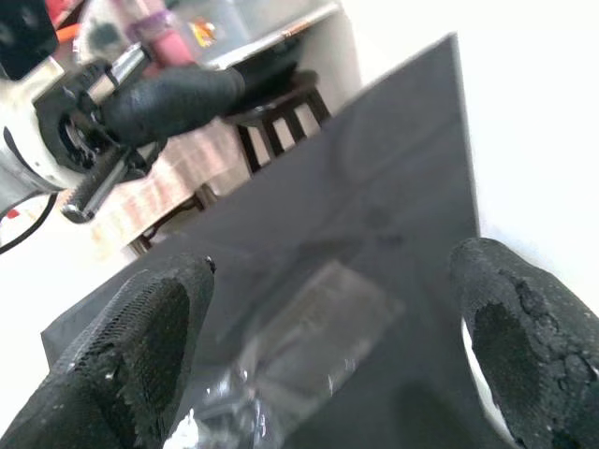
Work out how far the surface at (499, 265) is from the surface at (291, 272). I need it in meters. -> ~0.167 m
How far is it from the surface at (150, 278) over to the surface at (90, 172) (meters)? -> ~0.117 m
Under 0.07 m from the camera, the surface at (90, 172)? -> no
